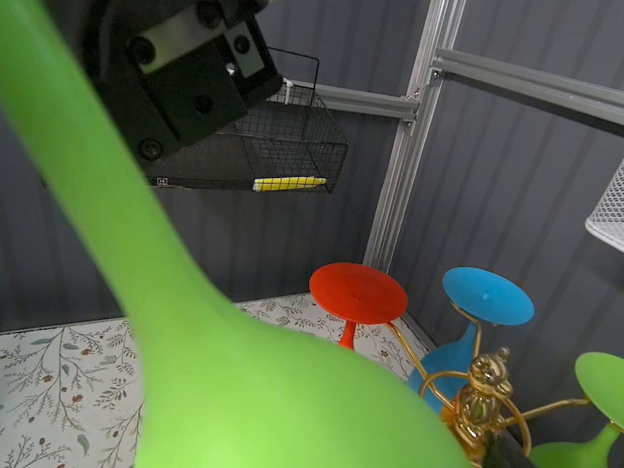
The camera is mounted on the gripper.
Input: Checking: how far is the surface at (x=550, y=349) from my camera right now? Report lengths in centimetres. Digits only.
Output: 52
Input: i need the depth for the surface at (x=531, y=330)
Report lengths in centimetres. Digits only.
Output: 55
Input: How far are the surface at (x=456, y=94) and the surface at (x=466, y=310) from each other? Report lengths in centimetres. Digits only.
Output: 51
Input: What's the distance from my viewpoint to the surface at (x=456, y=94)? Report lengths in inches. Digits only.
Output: 27
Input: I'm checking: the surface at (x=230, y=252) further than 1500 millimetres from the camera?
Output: No.
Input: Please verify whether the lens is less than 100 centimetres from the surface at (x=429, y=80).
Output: Yes.
